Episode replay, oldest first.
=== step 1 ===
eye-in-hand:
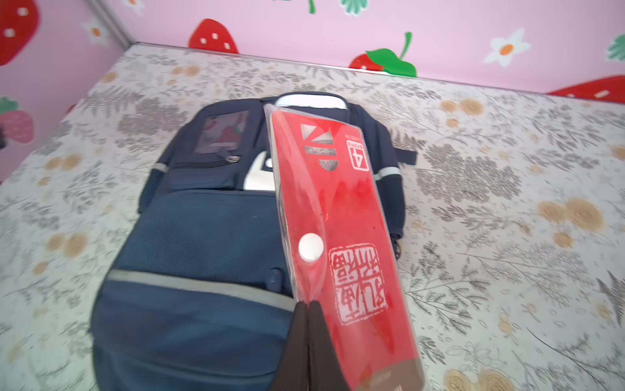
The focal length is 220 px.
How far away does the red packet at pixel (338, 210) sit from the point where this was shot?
12.2cm
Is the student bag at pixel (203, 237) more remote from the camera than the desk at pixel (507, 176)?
no
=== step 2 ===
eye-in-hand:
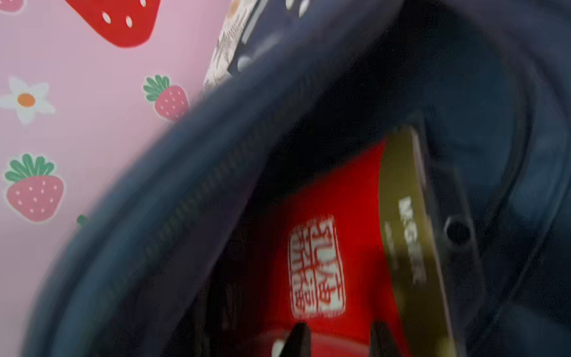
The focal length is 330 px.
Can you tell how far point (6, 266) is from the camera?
56.0cm
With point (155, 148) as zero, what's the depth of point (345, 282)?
4.9cm
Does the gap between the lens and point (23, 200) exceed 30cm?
yes
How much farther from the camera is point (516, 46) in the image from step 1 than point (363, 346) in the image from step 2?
28.1cm
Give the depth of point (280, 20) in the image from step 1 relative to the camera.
47.5cm
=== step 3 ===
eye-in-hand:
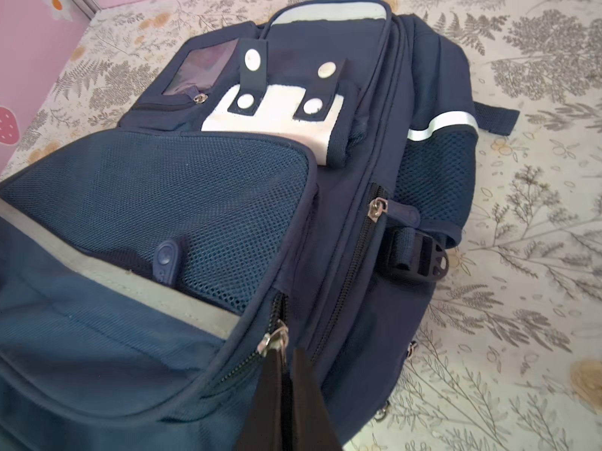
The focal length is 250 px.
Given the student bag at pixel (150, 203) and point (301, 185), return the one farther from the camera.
the student bag at pixel (150, 203)
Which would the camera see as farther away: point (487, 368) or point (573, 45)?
point (573, 45)
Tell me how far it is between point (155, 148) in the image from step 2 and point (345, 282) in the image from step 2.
7.9cm
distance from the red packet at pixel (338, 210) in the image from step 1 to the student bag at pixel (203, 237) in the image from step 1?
18.9cm
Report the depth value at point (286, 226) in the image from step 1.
10.6cm
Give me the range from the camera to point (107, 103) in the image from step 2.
60.9cm
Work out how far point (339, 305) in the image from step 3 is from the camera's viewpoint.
13.2cm
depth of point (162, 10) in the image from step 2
63.6cm
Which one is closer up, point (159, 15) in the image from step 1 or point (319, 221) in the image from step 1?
point (319, 221) in the image from step 1
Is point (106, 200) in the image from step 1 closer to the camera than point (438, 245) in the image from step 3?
no
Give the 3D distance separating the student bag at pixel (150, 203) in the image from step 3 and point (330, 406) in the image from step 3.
15.3cm
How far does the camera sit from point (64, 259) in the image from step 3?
14.6cm
